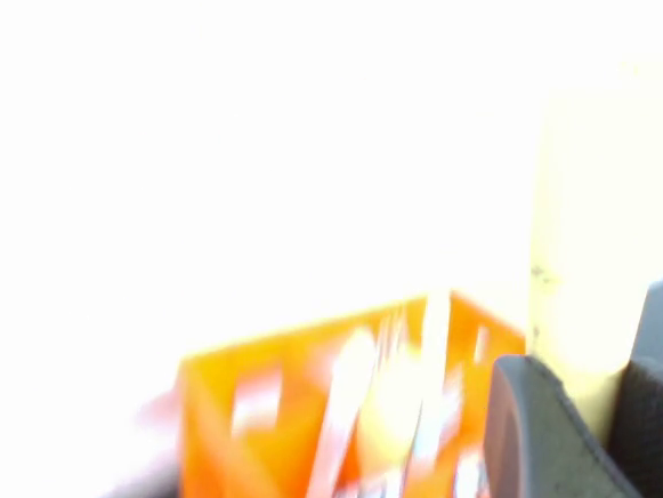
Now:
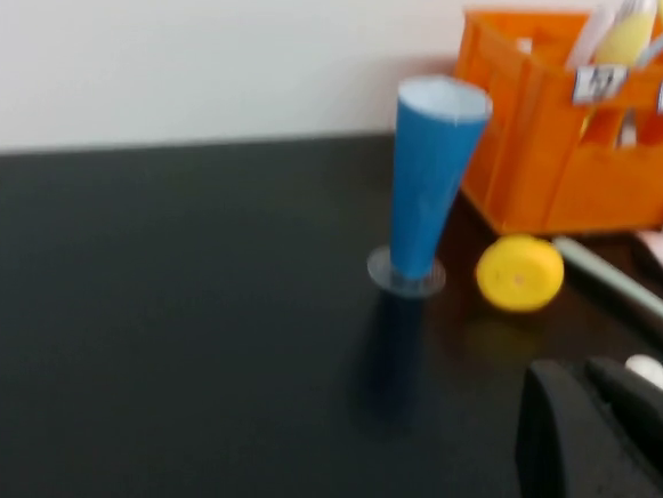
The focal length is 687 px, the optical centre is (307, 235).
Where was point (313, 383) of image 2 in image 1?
out of view
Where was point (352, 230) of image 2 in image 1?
out of view
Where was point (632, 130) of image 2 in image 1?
out of view
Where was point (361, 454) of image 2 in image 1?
out of view
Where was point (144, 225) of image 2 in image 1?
out of view
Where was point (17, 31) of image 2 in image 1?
out of view
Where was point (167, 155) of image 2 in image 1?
out of view
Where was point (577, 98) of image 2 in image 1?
out of view
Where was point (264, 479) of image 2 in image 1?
out of view
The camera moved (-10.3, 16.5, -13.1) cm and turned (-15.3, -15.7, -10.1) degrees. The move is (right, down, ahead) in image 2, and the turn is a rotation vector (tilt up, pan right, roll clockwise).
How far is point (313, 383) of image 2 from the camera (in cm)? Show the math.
Same point in image 1: out of view, so can't triangulate
Estimated depth ≈ 34.0 cm
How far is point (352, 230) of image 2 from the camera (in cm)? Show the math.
Same point in image 1: out of view, so can't triangulate
Estimated depth ≈ 46.4 cm
